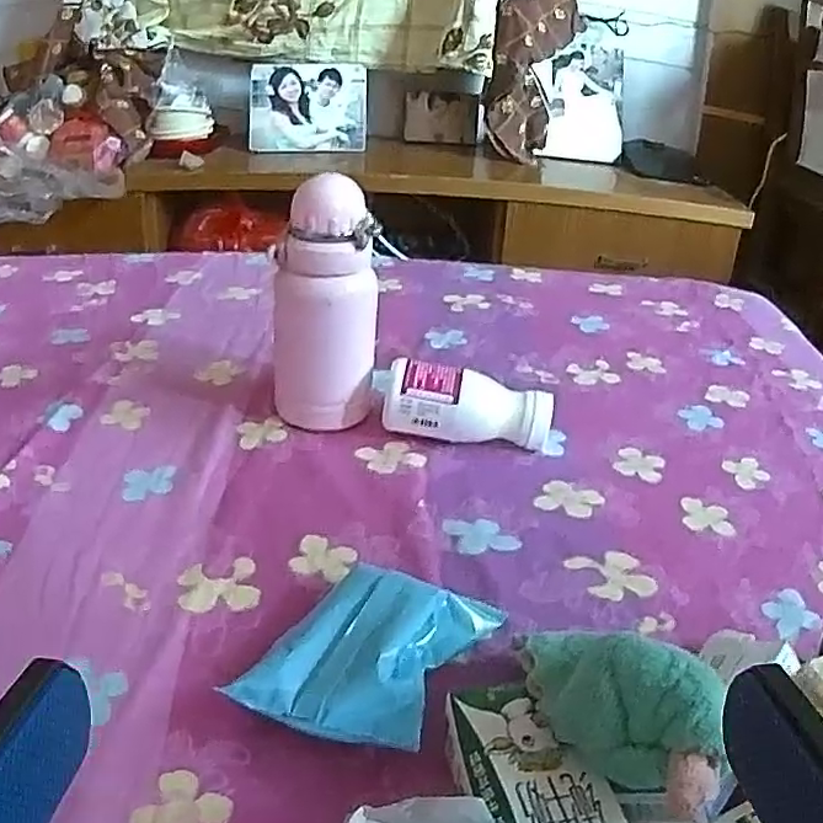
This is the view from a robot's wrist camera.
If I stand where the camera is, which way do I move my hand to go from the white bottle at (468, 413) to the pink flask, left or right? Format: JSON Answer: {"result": "left"}
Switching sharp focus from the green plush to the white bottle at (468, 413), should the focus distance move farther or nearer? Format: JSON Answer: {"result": "farther"}
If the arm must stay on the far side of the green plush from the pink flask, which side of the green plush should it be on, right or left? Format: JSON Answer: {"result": "right"}
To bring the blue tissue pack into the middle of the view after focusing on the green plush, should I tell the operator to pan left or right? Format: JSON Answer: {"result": "left"}
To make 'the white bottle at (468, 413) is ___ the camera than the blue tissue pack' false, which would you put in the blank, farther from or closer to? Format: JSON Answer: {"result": "closer to"}
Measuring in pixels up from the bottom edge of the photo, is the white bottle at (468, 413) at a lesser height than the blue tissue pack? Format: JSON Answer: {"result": "no"}
